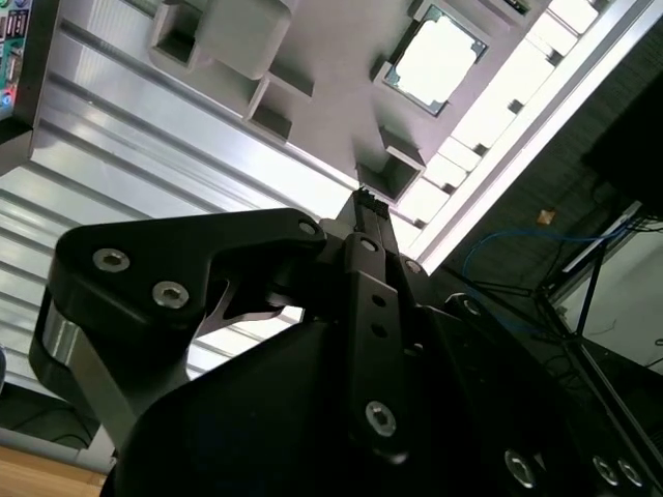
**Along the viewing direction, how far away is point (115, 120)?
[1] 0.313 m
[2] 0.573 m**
1

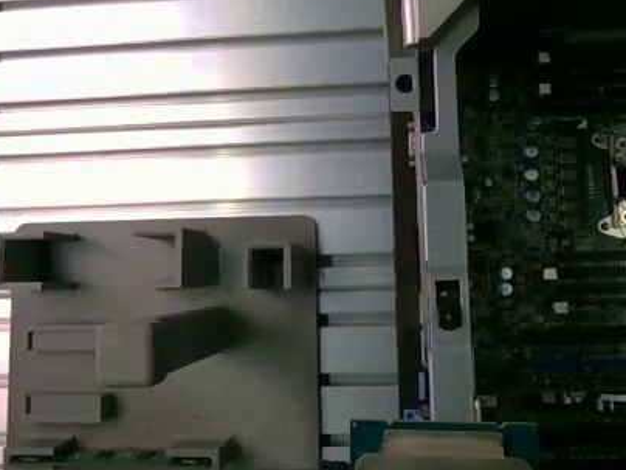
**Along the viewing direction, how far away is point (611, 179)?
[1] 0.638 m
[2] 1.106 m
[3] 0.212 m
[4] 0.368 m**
4

